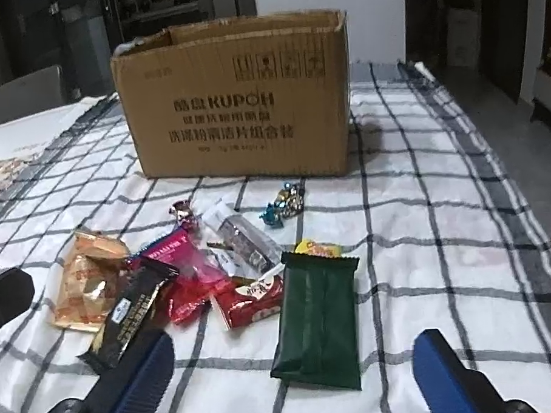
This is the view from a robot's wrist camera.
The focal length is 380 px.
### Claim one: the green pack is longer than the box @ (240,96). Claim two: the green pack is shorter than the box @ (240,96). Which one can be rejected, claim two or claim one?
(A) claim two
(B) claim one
(B) claim one

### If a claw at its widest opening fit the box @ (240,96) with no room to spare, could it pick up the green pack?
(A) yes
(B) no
(A) yes

